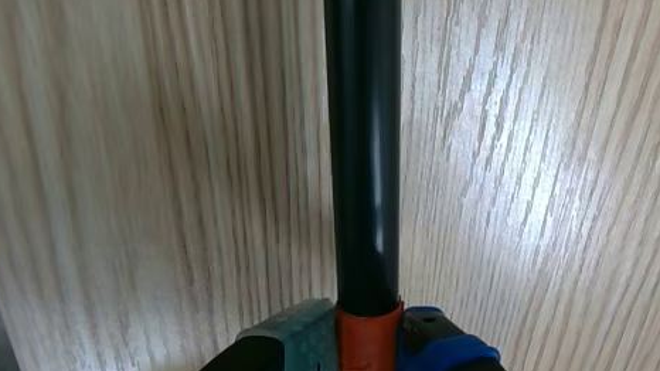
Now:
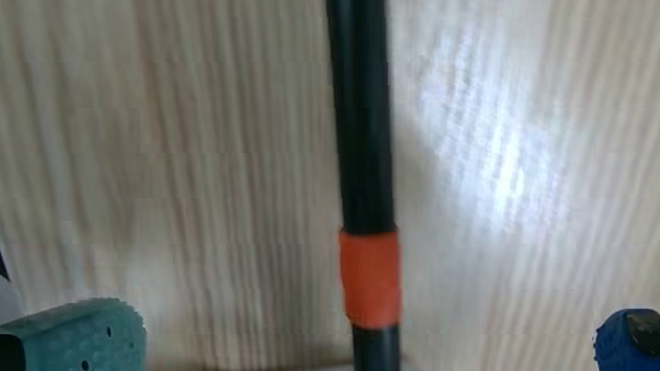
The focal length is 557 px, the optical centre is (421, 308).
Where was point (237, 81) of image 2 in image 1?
[253, 127]
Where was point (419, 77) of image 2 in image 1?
[447, 122]
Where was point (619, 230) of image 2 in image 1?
[649, 276]
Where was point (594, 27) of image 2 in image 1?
[635, 72]
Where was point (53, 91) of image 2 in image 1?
[56, 138]
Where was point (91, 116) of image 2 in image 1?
[96, 164]
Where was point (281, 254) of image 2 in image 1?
[294, 302]
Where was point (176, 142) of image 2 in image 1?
[186, 190]
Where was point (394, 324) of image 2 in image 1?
moved
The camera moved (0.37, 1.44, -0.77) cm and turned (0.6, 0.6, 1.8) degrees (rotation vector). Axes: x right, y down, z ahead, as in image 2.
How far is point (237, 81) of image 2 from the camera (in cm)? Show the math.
In image 1: (253, 127)
Lens distortion: small
Without the rotation = (253, 127) rotated by (-0.6, -0.6, -1.8) degrees = (242, 138)
Disparity in y = 138 - 81 = 57 px
Pixels from centre = 138 - 308 = -170 px
Depth = (focal length · move down - pixels from centre · move ahead) / disparity = (557 · 1.44 - (-170) · (-0.77)) / 57 = (802.08 - 130.9) / 57 = 671.18 / 57 = 11.8 cm
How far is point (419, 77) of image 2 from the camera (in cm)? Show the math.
In image 1: (447, 122)
Lens distortion: small
Without the rotation = (447, 122) rotated by (-0.6, -0.6, -1.8) degrees = (435, 128)
Disparity in y = 128 - 77 = 51 px
Pixels from centre = 128 - 308 = -180 px
Depth = (focal length · move down - pixels from centre · move ahead) / disparity = (557 · 1.44 - (-180) · (-0.77)) / 51 = (802.08 - 138.6) / 51 = 663.48 / 51 = 13.0 cm
